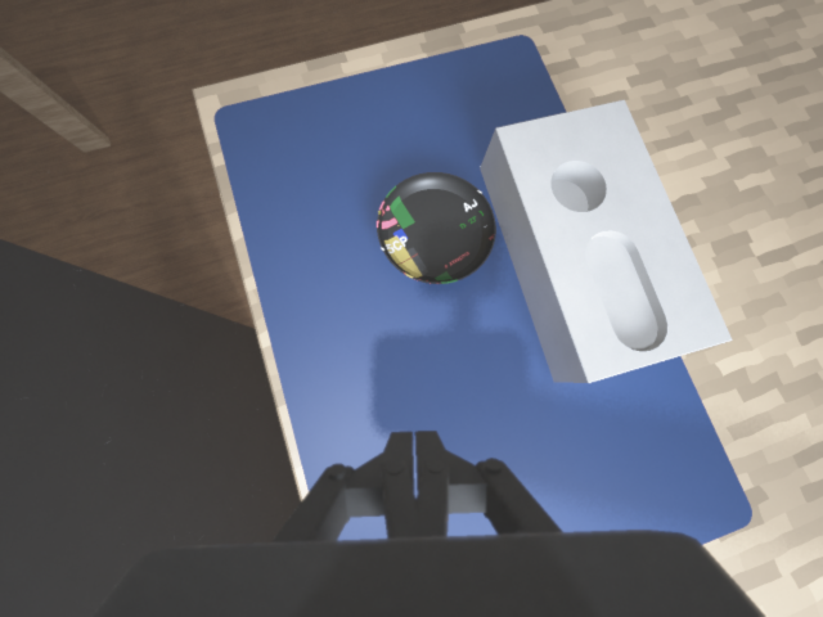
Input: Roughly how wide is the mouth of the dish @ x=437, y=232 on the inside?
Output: Roughly 8 centimetres
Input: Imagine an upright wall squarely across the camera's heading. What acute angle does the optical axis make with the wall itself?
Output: Roughly 12°
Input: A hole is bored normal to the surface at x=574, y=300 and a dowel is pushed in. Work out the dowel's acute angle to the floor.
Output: Roughly 90°
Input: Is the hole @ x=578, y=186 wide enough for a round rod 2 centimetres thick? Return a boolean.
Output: True
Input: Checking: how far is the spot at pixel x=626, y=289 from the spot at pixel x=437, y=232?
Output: Roughly 13 centimetres
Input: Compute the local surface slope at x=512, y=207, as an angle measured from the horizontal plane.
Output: Roughly 90°
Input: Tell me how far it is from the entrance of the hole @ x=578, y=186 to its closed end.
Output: Roughly 2 centimetres
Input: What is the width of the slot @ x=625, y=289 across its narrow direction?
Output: Roughly 3 centimetres
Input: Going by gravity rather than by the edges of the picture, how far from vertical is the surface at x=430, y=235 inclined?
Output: Roughly 90°
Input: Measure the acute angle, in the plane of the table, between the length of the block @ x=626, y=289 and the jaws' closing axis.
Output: Roughly 76°
